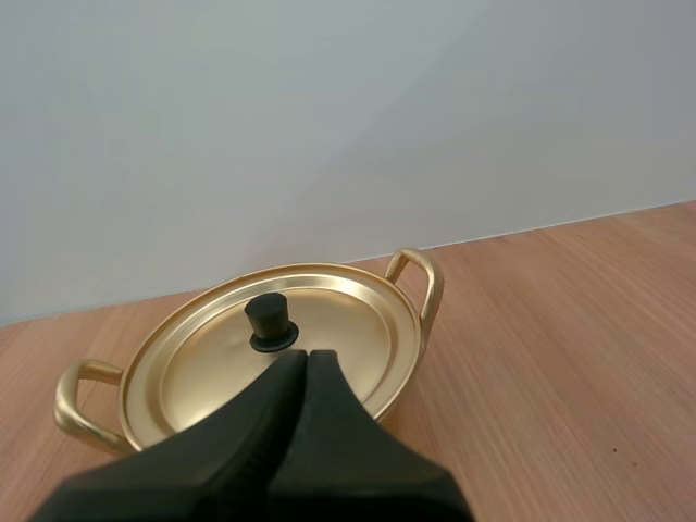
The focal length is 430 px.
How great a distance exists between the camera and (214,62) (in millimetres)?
341

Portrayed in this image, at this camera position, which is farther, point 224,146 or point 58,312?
point 58,312

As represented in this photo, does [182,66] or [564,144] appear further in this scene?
[564,144]

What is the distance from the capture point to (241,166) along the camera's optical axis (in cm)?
38.7

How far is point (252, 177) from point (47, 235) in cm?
20.4

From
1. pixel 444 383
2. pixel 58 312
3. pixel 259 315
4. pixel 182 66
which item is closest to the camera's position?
pixel 259 315

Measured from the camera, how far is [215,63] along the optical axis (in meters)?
0.342

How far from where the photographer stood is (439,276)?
244mm

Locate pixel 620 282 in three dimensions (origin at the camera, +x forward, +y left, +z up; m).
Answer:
(0.360, -0.227, -0.019)

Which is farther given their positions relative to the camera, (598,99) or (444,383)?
(598,99)

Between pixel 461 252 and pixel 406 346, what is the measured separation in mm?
233

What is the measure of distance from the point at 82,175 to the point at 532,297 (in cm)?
40.8

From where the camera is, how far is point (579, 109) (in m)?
0.400

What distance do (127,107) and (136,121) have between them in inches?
0.49

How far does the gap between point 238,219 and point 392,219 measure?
0.153m

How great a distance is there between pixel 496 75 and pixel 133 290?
41.2 centimetres

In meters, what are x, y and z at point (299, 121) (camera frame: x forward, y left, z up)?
(0.373, 0.050, 0.123)

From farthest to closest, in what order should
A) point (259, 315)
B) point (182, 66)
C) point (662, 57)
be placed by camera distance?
point (662, 57) → point (182, 66) → point (259, 315)

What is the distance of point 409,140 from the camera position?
15.53 inches

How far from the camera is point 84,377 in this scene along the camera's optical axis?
0.733 ft

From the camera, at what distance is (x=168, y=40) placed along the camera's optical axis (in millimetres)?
329

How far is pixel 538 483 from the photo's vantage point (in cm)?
22.2

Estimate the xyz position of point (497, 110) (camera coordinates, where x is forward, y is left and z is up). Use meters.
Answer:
(0.391, -0.131, 0.139)
